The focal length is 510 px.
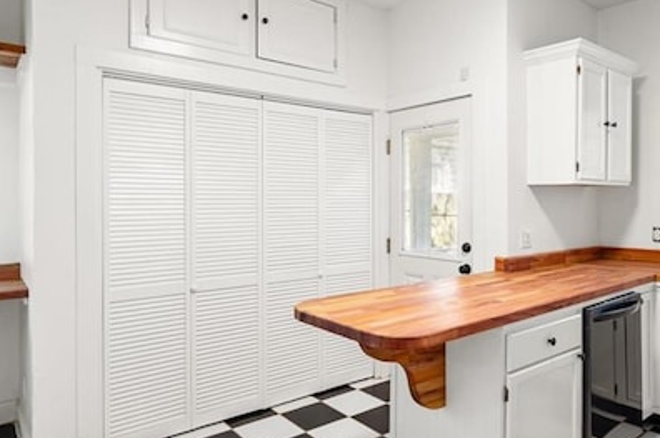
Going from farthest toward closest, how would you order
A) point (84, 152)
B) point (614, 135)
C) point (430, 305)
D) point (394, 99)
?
point (394, 99), point (614, 135), point (84, 152), point (430, 305)

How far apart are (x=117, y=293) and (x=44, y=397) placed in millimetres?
558

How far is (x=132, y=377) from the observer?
2.82 metres

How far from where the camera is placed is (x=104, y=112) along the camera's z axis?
270cm

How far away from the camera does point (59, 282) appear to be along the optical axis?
8.51ft

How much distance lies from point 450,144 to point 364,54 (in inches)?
37.9

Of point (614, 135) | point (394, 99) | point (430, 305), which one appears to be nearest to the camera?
point (430, 305)

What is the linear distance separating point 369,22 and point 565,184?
1833mm

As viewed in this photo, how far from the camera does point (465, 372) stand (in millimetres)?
2018

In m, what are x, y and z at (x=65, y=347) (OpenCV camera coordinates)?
(-1.28, 0.62, 2.62)

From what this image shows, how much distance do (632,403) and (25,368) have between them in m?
3.24

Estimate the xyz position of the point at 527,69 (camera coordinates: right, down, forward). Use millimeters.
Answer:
(1230, -933, 3036)

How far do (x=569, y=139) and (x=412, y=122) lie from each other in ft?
3.57

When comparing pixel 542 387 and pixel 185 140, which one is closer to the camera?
pixel 542 387

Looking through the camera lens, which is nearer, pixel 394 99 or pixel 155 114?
pixel 155 114

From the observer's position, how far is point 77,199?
8.61 ft

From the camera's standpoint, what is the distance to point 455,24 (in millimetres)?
3249

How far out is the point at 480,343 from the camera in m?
1.96

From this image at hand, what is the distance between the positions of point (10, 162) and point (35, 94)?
2.90 feet

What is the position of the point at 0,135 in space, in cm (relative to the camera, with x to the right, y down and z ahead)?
(-193, -50, 315)

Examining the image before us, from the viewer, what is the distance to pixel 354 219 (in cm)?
370

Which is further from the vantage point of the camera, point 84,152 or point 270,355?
point 270,355

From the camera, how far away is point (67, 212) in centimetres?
260
